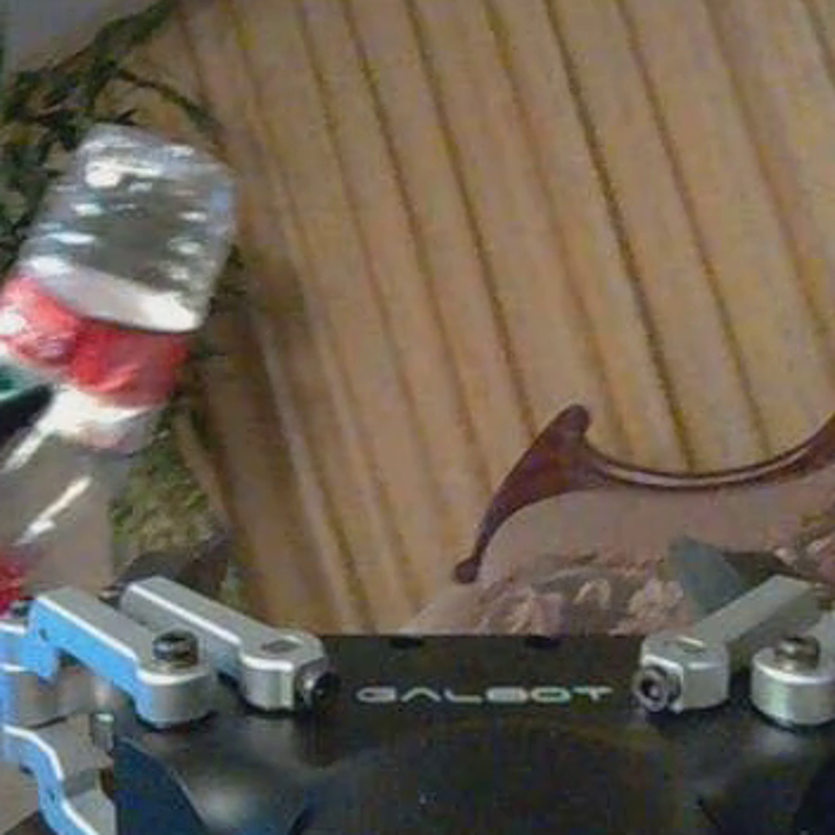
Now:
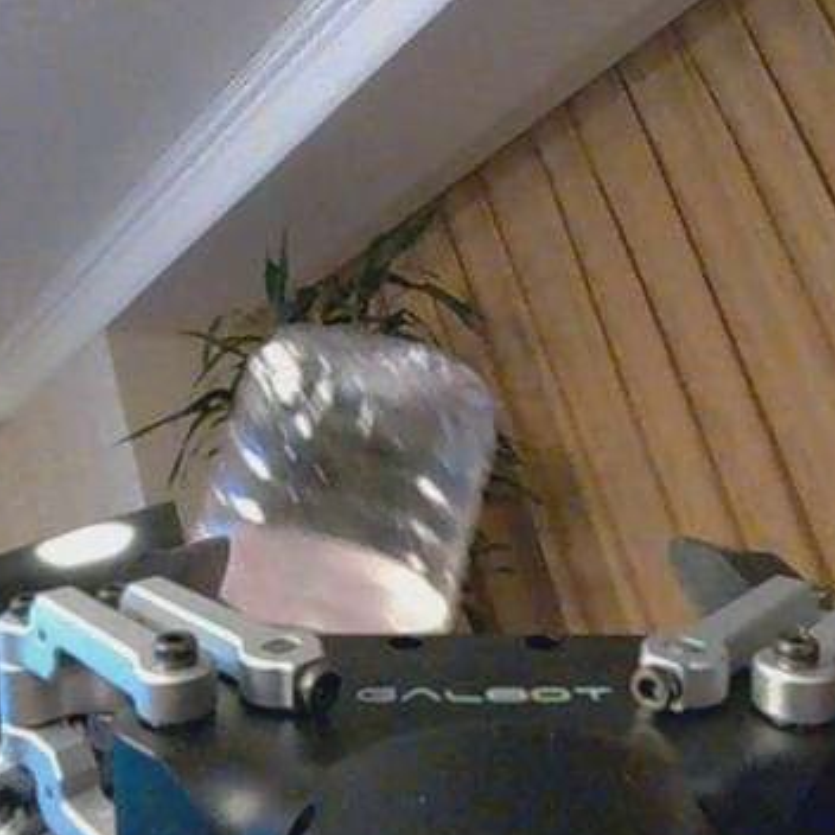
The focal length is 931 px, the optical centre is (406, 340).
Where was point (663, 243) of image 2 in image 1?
[400, 65]
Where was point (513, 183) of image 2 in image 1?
out of view
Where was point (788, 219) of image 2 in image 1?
[517, 53]
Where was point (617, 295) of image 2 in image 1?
[353, 113]
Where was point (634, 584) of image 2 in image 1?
[350, 392]
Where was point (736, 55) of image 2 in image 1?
out of view
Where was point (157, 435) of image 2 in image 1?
out of view
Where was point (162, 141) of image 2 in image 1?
out of view
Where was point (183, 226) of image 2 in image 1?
out of view
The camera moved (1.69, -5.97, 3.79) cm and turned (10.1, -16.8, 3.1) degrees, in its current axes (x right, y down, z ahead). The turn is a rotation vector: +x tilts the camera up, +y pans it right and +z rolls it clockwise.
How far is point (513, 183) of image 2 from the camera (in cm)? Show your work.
In image 1: out of view, so can't triangulate
Depth by eye ≈ 276.4 cm
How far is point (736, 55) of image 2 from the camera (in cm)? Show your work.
In image 1: out of view, so can't triangulate
Depth by eye ≈ 227.8 cm
